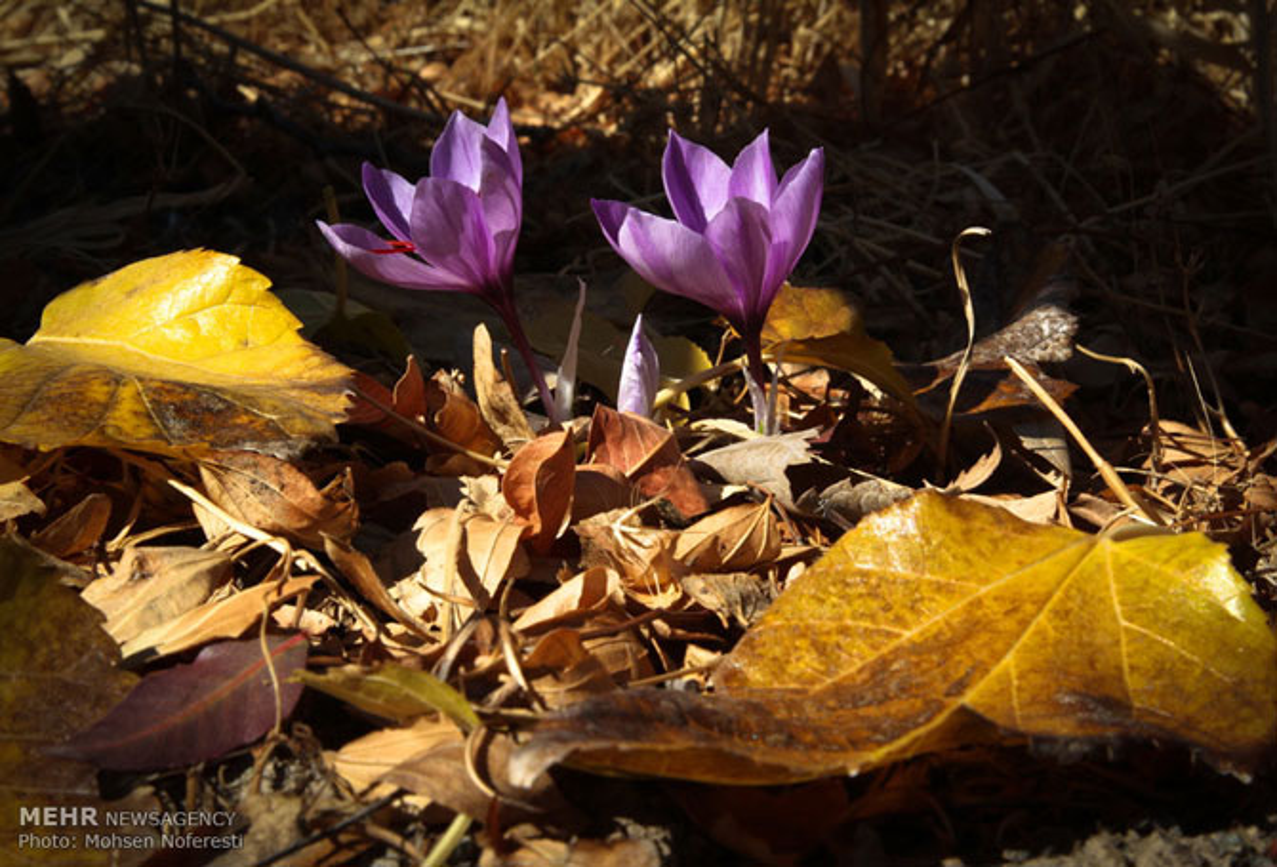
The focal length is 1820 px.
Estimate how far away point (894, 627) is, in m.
0.39
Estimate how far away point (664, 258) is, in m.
0.43
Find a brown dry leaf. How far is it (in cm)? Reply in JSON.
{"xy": [216, 618], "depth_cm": 40.2}
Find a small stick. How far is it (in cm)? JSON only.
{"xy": [1087, 446], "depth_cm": 45.2}
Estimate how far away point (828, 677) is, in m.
0.38
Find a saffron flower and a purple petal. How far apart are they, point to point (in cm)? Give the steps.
Saffron flower: at (450, 221), depth ≈ 43.3 cm
Purple petal: at (385, 263), depth ≈ 44.3 cm
Difference across the image ≈ 1.9 cm
Depth difference = 44.3 - 43.3 = 1.0 cm
Straight-line distance = √(difference across the image² + depth difference²) = √(1.9² + 1.0²) = 2.1 cm
